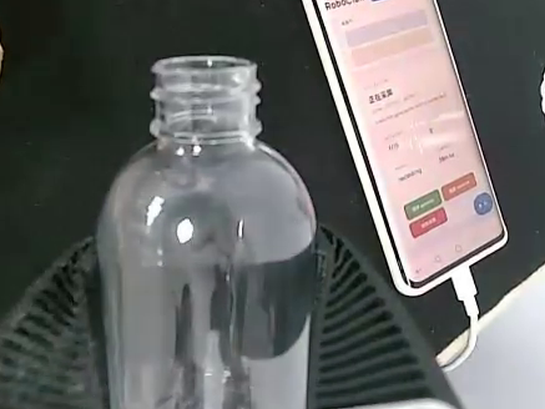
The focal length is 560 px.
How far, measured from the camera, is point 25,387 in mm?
87

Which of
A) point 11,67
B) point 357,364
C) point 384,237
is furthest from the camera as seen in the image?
point 384,237

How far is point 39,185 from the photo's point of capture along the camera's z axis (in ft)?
0.681

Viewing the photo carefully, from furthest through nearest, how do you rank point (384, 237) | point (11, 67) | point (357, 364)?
point (384, 237), point (11, 67), point (357, 364)

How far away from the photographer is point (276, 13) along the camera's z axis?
252 millimetres

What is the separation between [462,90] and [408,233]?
8.1cm

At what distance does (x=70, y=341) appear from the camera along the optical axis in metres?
0.099

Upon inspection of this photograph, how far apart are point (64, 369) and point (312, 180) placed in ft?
0.585

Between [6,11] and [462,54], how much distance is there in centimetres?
22.1

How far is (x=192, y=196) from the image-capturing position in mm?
109

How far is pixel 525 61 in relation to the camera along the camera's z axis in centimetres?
32.0

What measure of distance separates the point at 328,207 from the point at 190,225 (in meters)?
0.160

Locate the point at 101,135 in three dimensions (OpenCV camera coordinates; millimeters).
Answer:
(-67, -27, 218)

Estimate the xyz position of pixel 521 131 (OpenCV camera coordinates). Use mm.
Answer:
(136, -40, 317)

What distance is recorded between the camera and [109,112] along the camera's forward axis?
8.62 inches

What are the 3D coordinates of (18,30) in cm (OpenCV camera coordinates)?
(-9.5, -6.5, 20.4)

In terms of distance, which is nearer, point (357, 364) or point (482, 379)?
point (357, 364)

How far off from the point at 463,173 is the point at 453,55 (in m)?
0.062

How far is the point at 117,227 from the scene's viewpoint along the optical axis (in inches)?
4.41

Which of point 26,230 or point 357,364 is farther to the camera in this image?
point 26,230

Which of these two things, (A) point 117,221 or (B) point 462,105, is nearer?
(A) point 117,221

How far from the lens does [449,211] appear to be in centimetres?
28.8

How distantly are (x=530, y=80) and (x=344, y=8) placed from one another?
0.127 m
